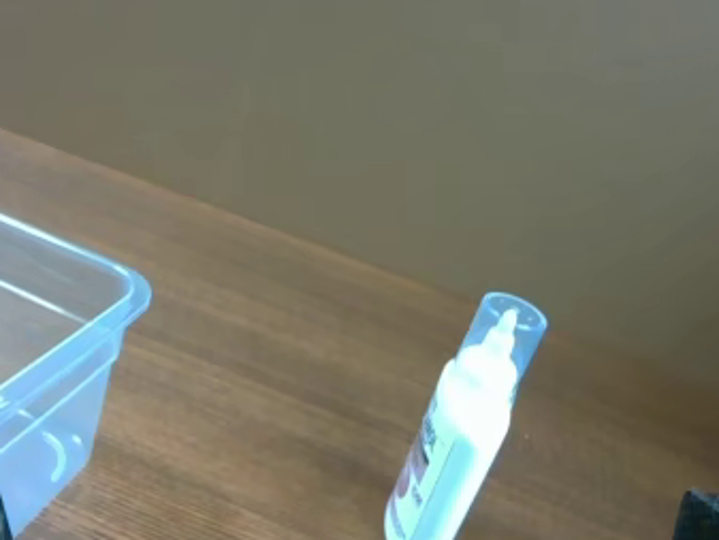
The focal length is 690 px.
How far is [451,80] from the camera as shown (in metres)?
0.56

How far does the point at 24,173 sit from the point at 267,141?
0.21 meters

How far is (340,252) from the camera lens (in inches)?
25.19

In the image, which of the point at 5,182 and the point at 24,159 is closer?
the point at 5,182

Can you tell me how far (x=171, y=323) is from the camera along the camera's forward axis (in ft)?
1.50

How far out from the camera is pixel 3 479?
24.4cm

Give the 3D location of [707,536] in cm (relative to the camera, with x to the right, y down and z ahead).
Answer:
(4.5, 3.4, 8.8)

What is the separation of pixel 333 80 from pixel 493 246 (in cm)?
19.8

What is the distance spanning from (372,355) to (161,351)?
0.497 ft

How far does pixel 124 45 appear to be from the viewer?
1.958 feet

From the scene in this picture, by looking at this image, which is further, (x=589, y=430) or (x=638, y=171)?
(x=638, y=171)

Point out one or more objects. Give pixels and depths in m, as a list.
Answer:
- bottle (461, 445): 0.297 m

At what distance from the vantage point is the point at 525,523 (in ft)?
1.28

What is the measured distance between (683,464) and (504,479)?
0.17 metres

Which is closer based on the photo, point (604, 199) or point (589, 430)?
point (589, 430)

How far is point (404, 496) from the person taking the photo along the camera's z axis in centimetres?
33.3

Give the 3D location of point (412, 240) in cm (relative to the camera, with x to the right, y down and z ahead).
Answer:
(4.8, -2.7, 62.1)

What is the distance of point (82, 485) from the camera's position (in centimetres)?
32.0
